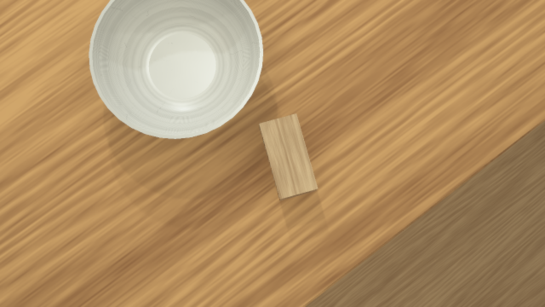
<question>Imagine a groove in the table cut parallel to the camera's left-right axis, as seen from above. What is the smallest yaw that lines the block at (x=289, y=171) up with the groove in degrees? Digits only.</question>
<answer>75</answer>
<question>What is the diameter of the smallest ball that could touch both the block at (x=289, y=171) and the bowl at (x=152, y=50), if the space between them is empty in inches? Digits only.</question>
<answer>1.0</answer>
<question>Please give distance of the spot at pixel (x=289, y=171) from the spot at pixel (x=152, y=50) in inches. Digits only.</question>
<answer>7.2</answer>
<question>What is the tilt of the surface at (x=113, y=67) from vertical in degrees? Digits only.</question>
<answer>39</answer>
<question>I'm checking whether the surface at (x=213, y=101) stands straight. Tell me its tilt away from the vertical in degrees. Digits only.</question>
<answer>55</answer>
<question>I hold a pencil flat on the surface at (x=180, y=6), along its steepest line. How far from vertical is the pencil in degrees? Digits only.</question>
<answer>47</answer>
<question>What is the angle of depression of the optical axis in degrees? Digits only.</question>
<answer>82</answer>
